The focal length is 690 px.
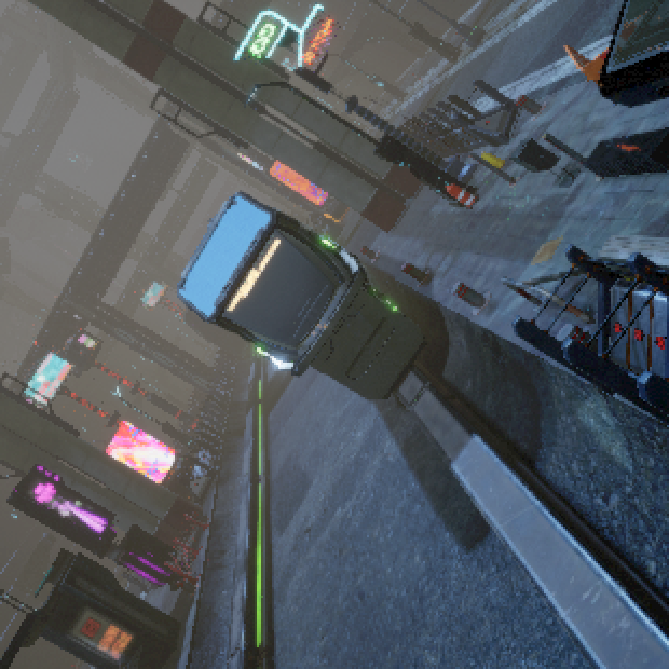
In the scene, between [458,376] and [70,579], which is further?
[70,579]

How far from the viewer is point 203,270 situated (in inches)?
568

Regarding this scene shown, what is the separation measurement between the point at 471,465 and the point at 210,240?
7.38 metres

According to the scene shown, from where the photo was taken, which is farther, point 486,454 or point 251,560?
point 251,560

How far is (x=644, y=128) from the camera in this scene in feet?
35.8

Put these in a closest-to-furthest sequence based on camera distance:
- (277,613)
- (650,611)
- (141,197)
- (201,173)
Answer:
(650,611)
(277,613)
(141,197)
(201,173)

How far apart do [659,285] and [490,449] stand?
14.2 feet

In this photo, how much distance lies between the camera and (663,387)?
4.99 m

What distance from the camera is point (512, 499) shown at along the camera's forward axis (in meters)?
8.75

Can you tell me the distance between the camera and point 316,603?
46.0 feet

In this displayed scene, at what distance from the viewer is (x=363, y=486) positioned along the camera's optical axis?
15540 mm

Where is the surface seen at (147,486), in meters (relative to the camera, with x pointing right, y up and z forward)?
(-6.85, -5.56, 24.03)

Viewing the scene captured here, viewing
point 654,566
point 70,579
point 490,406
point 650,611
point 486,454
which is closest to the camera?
point 650,611

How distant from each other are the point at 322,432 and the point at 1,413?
37.9ft

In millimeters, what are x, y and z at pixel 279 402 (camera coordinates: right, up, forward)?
(-2624, -3085, 30578)

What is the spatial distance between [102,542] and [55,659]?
17.5 metres

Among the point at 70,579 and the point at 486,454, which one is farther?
the point at 70,579

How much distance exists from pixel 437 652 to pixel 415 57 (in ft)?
168

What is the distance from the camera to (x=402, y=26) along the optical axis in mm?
48914

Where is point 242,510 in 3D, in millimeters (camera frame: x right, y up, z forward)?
(-2972, -5555, 21219)

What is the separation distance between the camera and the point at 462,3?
40953 mm

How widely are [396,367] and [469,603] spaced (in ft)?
19.6

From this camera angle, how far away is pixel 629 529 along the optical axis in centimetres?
780
